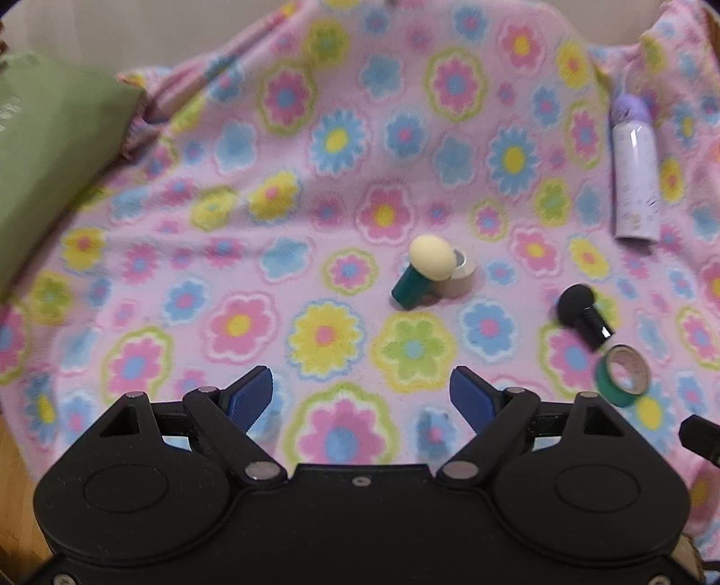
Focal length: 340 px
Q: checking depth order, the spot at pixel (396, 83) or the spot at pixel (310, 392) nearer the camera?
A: spot at pixel (310, 392)
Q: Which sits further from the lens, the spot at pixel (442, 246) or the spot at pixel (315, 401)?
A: spot at pixel (442, 246)
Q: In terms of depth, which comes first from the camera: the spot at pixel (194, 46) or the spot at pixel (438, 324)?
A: spot at pixel (438, 324)
